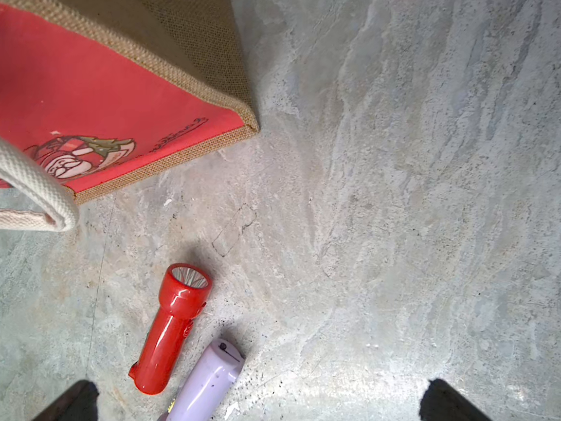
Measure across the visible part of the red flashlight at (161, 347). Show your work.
Physical span ≈ 12.3 cm
Opposite edges: (143, 392), (194, 266)
Span in the image = √((194 − 143)² + (392 − 266)²) = 136 px
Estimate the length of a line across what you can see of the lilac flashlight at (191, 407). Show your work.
Physical span ≈ 3.5 cm
Opposite edges: (175, 398), (209, 418)
Span in the image = √((209 − 175)² + (418 − 398)²) = 39 px
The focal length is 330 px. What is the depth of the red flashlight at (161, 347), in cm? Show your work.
Depth = focal length × physical span / span in the image = 330 × 12.3 / 136 = 29.8 cm
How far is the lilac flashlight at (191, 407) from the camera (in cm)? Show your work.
Depth = focal length × physical span / span in the image = 330 × 3.5 / 39 = 29.6 cm
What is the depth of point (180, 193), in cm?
34.2
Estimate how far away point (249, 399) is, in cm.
31.1
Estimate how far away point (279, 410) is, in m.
0.30
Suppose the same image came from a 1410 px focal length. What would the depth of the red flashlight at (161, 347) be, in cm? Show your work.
Depth = focal length × physical span / span in the image = 1410 × 12.3 / 136 = 127.5 cm
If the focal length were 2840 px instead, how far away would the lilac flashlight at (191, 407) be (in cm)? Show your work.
Depth = focal length × physical span / span in the image = 2840 × 3.5 / 39 = 254.9 cm
